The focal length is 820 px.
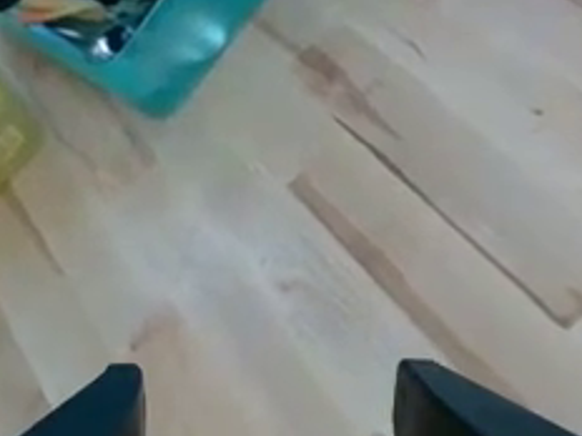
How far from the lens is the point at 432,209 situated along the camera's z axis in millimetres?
404

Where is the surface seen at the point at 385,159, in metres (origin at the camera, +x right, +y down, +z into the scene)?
(0.047, -0.030, 0.427)

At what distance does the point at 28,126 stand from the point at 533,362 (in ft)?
1.124

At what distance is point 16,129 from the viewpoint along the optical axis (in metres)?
0.516

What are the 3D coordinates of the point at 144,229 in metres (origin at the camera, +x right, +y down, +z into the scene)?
(-0.085, 0.006, 0.468)

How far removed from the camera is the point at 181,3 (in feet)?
1.513

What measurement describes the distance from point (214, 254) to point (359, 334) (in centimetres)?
9.7

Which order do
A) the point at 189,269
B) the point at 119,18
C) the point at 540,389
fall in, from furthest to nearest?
the point at 119,18 → the point at 189,269 → the point at 540,389

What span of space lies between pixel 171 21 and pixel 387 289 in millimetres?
195

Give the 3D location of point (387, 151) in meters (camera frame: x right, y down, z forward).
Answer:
(0.048, -0.033, 0.428)

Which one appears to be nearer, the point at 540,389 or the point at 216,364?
the point at 540,389

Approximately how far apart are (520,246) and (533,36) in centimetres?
11.5

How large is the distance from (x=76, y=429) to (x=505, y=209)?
33.2 cm

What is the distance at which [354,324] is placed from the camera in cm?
39.2

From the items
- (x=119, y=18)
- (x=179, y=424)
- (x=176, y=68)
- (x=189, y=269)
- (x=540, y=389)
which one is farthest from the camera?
(x=119, y=18)

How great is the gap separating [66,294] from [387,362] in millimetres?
200

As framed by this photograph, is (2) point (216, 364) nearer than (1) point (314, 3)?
Yes

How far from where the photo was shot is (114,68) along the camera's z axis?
0.461m

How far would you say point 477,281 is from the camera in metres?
0.379

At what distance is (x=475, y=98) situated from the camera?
42.2 cm

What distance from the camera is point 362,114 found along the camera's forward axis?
44.6 centimetres

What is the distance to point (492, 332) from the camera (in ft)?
1.200

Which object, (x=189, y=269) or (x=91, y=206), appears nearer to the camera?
(x=189, y=269)
